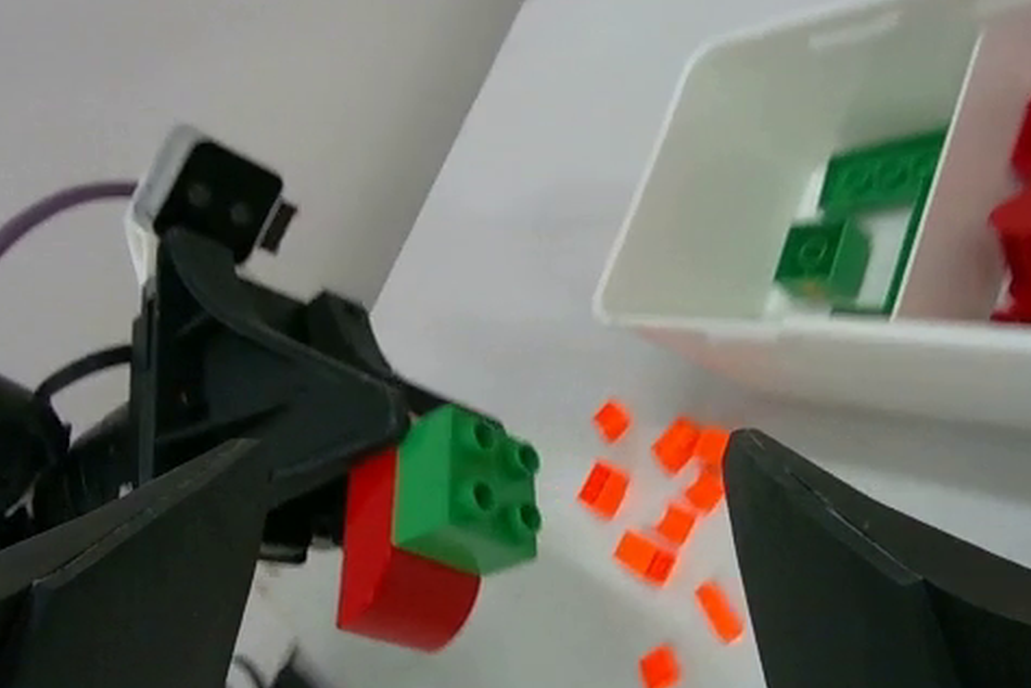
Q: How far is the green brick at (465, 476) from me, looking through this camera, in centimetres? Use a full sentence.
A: From the lens, the green brick at (465, 476) is about 20.5 centimetres away.
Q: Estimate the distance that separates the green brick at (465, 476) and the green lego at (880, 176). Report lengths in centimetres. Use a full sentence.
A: The Euclidean distance from the green brick at (465, 476) to the green lego at (880, 176) measures 27.0 centimetres.
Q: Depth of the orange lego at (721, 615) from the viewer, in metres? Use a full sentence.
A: The z-distance from the camera to the orange lego at (721, 615) is 0.354 metres.
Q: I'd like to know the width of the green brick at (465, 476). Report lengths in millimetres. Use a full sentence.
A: The width across the green brick at (465, 476) works out to 34 millimetres.
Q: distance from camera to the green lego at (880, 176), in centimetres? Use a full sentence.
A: The z-distance from the camera to the green lego at (880, 176) is 38.3 centimetres.
